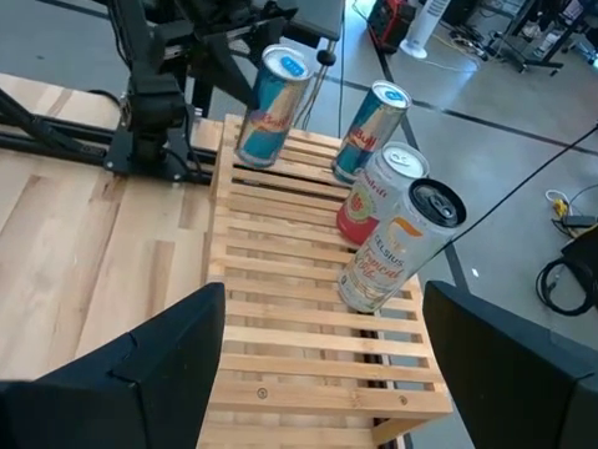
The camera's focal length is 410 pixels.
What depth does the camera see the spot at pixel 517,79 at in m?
It's roughly 4.0 m from the lens.
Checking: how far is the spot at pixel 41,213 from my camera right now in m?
Roughly 0.6 m from the viewpoint.
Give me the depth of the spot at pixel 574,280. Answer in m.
Roughly 2.2 m.
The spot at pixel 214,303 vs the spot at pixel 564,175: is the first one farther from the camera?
No
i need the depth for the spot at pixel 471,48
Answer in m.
4.1 m or so.
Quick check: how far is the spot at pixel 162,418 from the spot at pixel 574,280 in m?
2.7 m
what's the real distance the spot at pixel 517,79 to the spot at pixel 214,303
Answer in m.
Just about 4.7 m.
